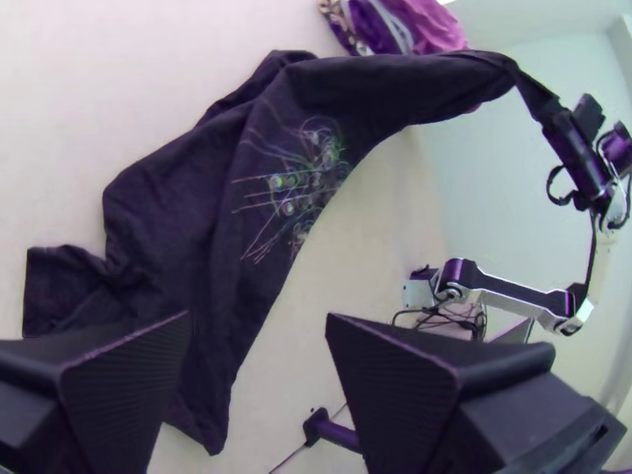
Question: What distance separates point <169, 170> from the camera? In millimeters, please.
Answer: ~235 mm

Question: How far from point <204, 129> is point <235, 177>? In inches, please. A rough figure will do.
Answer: ~2 in

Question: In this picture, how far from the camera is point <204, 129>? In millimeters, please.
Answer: ~257 mm

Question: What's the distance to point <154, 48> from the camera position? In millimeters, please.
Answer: ~238 mm

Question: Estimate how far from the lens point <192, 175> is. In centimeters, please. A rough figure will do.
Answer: ~25 cm

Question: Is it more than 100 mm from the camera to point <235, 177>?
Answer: Yes

